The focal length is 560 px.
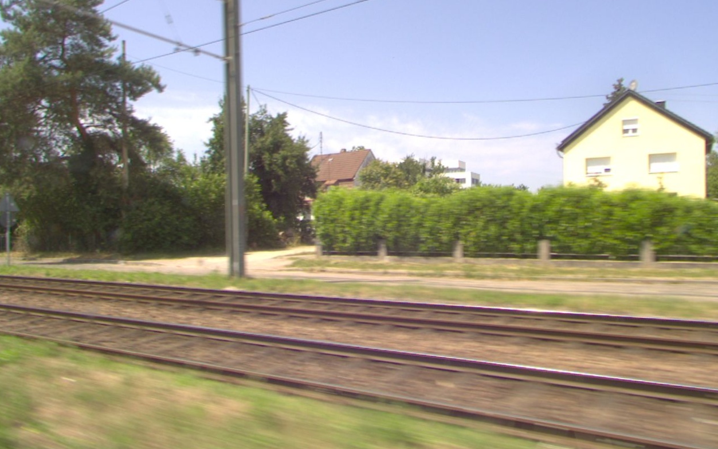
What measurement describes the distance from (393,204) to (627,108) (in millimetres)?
29861

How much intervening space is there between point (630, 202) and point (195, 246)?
81.4ft

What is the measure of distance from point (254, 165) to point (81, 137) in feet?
51.1

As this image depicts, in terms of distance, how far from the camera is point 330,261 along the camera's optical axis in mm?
22570

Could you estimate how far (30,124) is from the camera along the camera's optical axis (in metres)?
27.5

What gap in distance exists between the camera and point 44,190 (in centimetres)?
2906

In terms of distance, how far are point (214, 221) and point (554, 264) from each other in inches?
896

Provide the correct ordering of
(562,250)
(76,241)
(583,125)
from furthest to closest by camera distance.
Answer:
(583,125)
(76,241)
(562,250)

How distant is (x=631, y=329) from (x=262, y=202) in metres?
33.9

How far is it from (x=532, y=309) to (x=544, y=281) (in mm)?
6762

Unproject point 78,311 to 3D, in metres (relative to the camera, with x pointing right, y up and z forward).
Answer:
(-5.12, -1.52, 10.41)

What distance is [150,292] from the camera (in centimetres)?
1411

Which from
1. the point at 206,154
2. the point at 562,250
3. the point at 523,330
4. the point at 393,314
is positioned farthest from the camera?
the point at 206,154

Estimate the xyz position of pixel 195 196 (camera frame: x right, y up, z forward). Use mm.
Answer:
(-9580, 1561, 33276)

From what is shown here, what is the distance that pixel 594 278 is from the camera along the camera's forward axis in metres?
15.7

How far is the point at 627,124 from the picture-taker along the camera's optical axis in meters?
42.9

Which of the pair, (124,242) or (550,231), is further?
(124,242)

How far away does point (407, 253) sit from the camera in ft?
70.9

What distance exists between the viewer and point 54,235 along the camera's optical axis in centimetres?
3523

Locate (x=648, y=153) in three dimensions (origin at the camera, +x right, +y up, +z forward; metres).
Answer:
(21.95, 5.17, 42.04)

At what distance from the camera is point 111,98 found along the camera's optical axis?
29.7m

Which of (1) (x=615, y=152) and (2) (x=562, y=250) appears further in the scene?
(1) (x=615, y=152)

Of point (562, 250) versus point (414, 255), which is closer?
point (562, 250)
